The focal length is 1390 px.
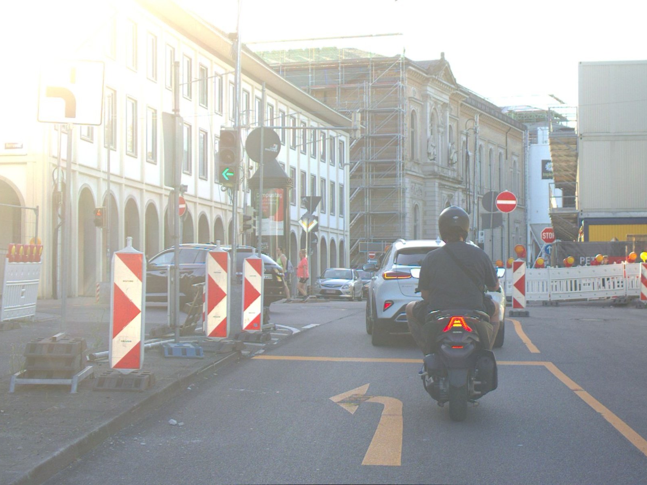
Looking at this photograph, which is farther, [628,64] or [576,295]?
[628,64]

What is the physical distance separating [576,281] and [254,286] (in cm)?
2202

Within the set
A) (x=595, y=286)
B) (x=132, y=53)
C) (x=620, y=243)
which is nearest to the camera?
(x=595, y=286)

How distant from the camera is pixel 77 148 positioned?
44169mm

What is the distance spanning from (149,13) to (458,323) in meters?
43.2

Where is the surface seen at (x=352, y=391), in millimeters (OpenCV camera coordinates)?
(281, 1422, 13357)

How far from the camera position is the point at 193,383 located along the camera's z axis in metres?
13.0

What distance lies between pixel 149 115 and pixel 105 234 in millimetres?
6738

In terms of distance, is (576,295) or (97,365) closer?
(97,365)

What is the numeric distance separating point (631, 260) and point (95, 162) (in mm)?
17677

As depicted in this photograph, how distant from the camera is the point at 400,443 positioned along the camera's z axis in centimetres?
1009

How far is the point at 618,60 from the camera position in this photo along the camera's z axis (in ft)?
168

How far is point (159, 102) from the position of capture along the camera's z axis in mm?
53456

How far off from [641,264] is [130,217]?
1928 cm

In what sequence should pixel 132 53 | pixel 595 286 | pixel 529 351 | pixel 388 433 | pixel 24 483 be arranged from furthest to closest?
pixel 132 53
pixel 595 286
pixel 529 351
pixel 388 433
pixel 24 483

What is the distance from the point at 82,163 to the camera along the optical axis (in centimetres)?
4442

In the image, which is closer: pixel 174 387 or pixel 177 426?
pixel 177 426

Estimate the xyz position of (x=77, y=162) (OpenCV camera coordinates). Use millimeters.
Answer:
(-7754, -2512, 43735)

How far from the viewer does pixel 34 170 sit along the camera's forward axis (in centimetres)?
4230

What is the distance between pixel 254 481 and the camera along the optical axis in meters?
8.34

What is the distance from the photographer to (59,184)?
138 feet

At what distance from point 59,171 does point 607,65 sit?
21.1 m

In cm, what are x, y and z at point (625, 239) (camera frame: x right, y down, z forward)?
(1055, -12, 4826)
